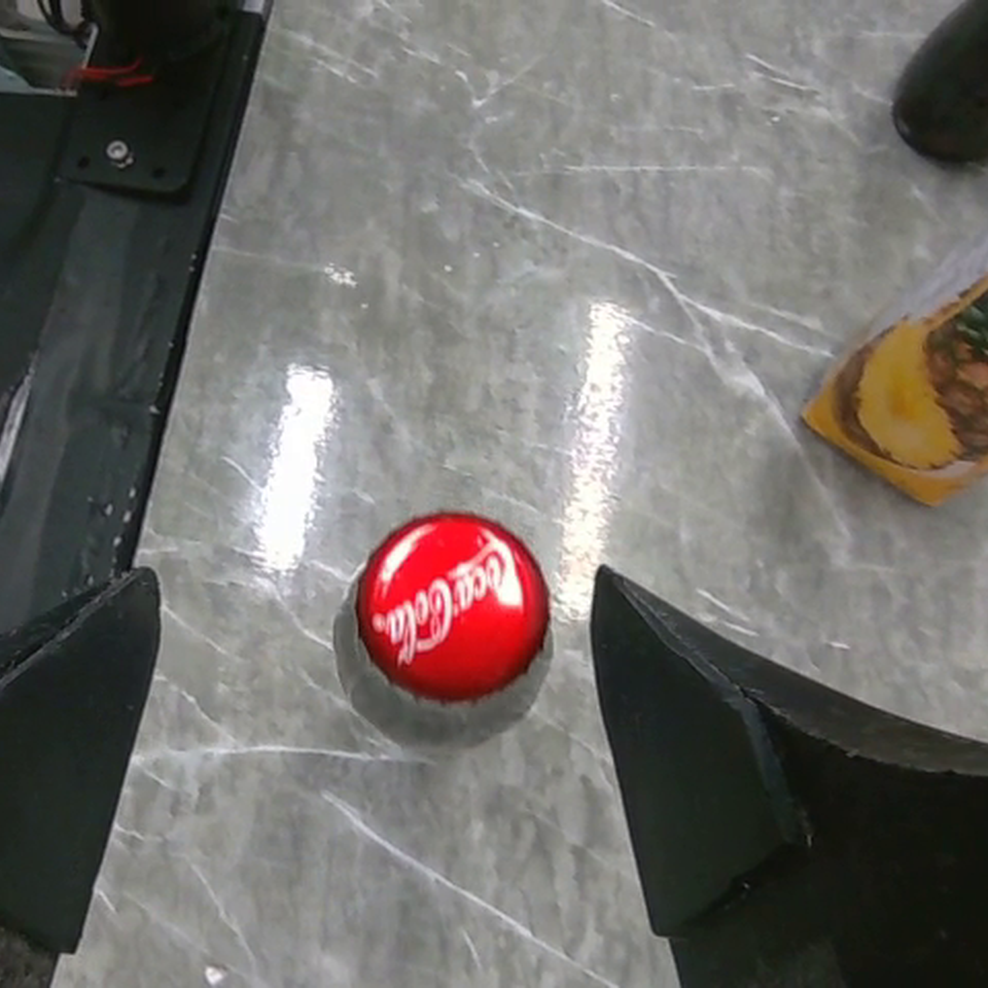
1. Which of the red cap or the bottle located at 970,87 is nearest the gripper's fingertips?
red cap
